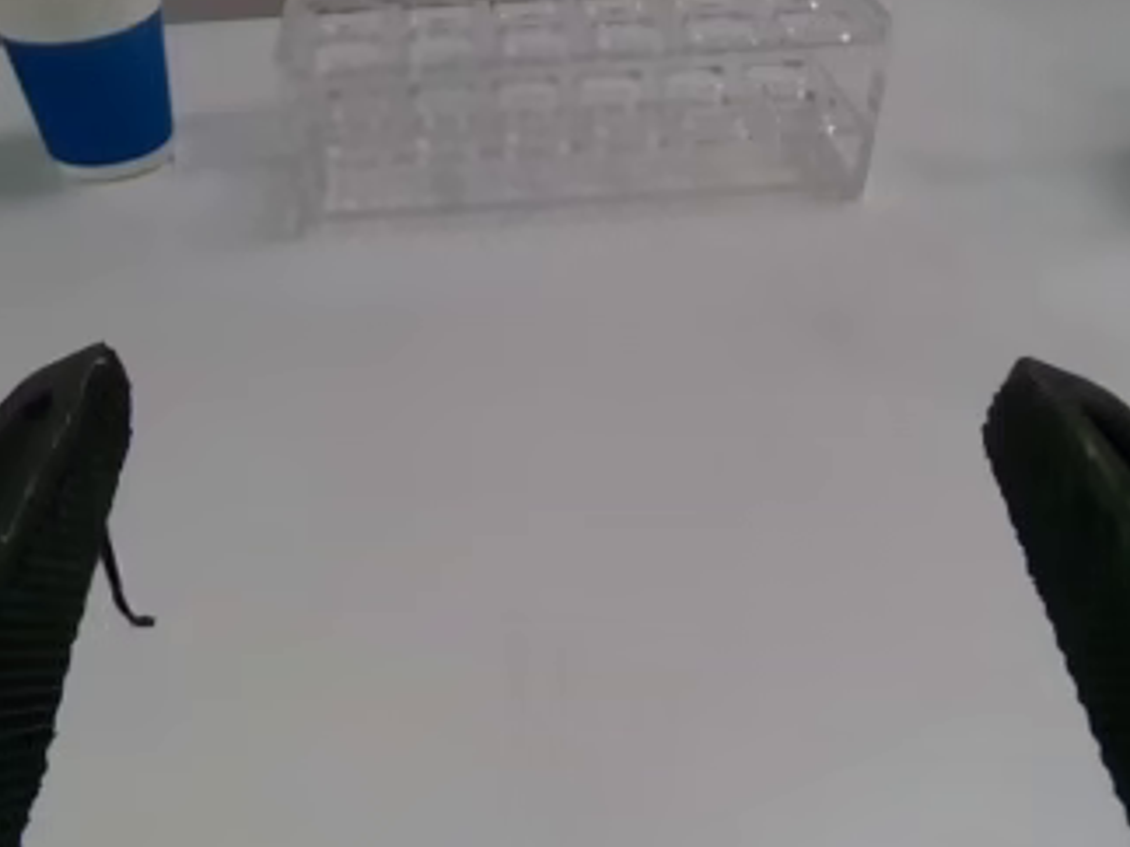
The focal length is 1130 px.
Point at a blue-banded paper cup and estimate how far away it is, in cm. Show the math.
Location: (78, 29)
Opposite edges: (20, 79), (161, 38)
Apparent size = sqrt((161 - 20)^2 + (79 - 38)^2) = 147 px
Physical size ≈ 6.3 cm
Distance = focal length * physical size / apparent size = 1130 * 6.3 / 147 = 48.4 cm
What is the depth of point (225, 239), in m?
0.47
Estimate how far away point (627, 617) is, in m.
0.31
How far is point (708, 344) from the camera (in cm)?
39.9
